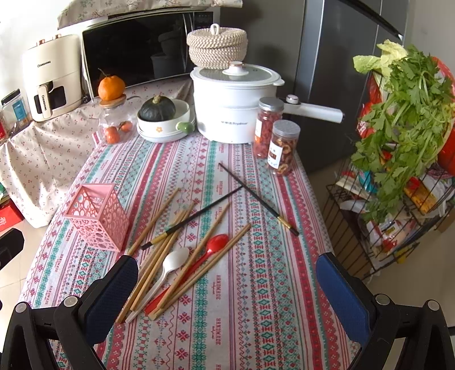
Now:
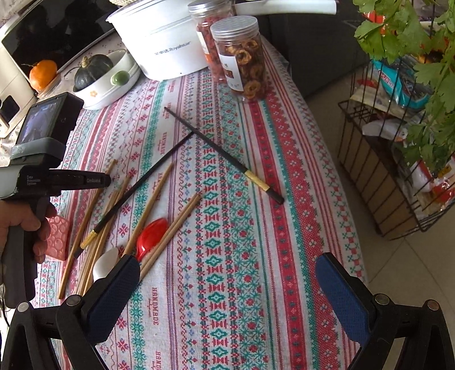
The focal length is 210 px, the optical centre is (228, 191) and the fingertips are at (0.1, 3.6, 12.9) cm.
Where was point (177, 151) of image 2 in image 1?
[232, 196]
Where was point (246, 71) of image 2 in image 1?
[284, 157]
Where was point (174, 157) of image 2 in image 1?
[230, 199]
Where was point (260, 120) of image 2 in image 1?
[284, 189]
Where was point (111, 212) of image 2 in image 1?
[180, 223]
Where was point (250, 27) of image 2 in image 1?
[296, 133]
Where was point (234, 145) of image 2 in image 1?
[270, 200]
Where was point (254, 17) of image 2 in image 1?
[298, 126]
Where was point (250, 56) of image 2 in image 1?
[290, 150]
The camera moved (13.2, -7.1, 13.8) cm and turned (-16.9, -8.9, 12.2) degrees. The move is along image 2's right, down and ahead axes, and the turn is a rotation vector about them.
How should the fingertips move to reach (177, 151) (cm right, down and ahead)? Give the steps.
In image 1: (232, 196)
Lens distortion: small
With the camera's turn undone = (232, 196) rotated by (16.9, 8.9, -12.2) degrees = (260, 128)
Disparity in x = 260 - 177 = 83 px
Pixels from centre = 260 - 228 = 32 px
Depth = (focal length * move right - pixels from centre * move ahead) / disparity = (210 * 13.2 - 32 * 13.8) / 83 = (2772 - 441.6) / 83 = 2330.4 / 83 = 28.1 cm
Right of the camera ≈ -7.0 cm
Down from the camera ≈ -5.5 cm
From the fingertips = (right, down, depth) - fingertips = (-7.0, -5.5, 28.1) - (0.1, 3.6, 12.9) = (-7.1, -9.1, 15.2) cm
Between the fingers? no
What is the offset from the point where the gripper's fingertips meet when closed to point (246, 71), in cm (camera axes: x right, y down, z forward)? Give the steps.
In image 1: (284, 157)
Lens distortion: large, but it mostly cancels out here
With the camera's turn undone = (284, 157) rotated by (16.9, 8.9, -12.2) degrees = (312, 67)
Disparity in x = 312 - 246 = 66 px
Pixels from centre = 312 - 228 = 84 px
Depth = (focal length * move right - pixels from centre * move ahead) / disparity = (210 * 13.2 - 84 * 13.8) / 66 = (2772 - 1159.2) / 66 = 1612.8 / 66 = 24.4 cm
Right of the camera ≈ 2.4 cm
Down from the camera ≈ -15.9 cm
From the fingertips = (right, down, depth) - fingertips = (2.4, -15.9, 24.4) - (0.1, 3.6, 12.9) = (2.3, -19.5, 11.5) cm
Between the fingers? no
